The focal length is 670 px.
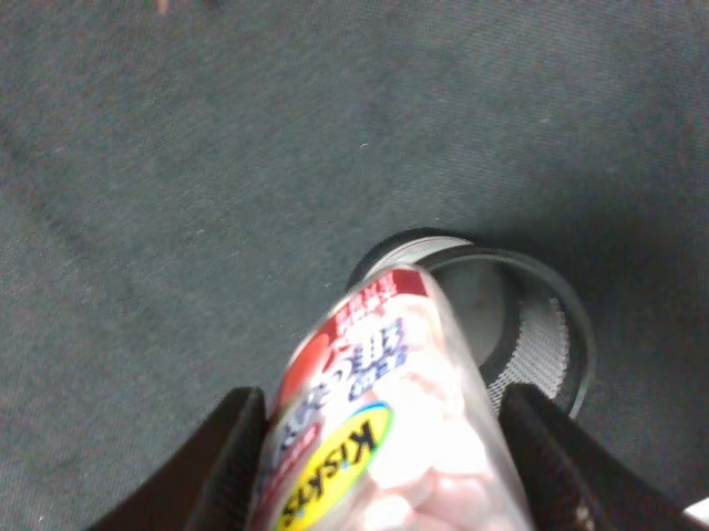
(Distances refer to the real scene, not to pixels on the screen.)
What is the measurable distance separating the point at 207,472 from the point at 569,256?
0.283 m

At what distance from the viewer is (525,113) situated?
1.060 ft

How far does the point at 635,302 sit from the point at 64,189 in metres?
0.280

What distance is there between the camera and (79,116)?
0.303 m

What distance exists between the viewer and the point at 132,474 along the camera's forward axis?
1.089 ft

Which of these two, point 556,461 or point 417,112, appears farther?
point 417,112

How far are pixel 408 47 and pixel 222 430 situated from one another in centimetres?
25.2

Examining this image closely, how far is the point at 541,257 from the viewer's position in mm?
335

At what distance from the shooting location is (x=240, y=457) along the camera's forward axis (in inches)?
3.85

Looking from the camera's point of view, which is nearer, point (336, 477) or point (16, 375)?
point (336, 477)

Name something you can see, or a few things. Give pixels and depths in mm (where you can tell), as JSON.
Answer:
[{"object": "bottle", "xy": [388, 408], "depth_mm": 92}, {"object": "mesh cup", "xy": [543, 321]}]

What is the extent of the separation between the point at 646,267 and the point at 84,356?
0.278 m

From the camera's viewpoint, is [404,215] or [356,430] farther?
[404,215]

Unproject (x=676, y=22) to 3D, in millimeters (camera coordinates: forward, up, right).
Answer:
(323, 114, 153)

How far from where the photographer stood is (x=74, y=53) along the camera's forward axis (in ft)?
0.979

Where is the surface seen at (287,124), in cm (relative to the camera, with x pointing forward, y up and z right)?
(31.2, 6.4, -3.1)

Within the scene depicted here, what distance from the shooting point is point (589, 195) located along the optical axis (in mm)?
332

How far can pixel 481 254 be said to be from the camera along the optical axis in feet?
0.826
